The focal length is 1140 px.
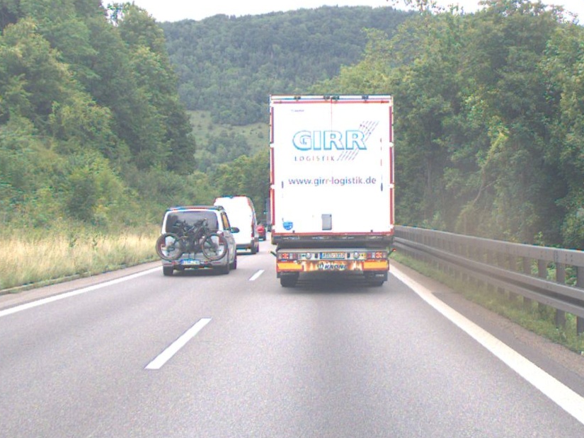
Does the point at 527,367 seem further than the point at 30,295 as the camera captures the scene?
No

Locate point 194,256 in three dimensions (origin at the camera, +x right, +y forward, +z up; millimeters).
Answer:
(-2670, 31685, -981)

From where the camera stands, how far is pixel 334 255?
76.5ft

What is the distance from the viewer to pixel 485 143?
57166mm

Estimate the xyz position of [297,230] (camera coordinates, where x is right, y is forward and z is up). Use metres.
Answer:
(0.12, 22.93, -0.21)

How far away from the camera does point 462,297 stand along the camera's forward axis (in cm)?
2313

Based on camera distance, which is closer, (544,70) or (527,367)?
(527,367)

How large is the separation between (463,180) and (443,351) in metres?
46.5

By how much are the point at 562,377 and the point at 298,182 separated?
1227cm

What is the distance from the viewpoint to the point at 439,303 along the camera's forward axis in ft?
69.0

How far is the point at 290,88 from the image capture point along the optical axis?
22.8 meters

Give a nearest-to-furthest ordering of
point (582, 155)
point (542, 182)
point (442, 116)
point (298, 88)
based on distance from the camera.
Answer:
point (298, 88) < point (582, 155) < point (542, 182) < point (442, 116)

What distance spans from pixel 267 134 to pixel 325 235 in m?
2.25

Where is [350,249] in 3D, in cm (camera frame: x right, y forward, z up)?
(137, 2648, -67)

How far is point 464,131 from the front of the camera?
59.2 meters

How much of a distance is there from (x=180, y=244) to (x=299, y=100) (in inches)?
368

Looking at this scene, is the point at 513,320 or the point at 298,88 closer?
the point at 513,320

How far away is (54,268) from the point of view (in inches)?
1176

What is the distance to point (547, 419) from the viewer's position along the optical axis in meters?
8.80

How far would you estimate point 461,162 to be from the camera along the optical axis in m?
61.6

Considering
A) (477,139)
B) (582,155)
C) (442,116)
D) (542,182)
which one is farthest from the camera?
(442,116)

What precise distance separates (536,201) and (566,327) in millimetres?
29288

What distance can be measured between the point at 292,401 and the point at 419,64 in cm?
5937
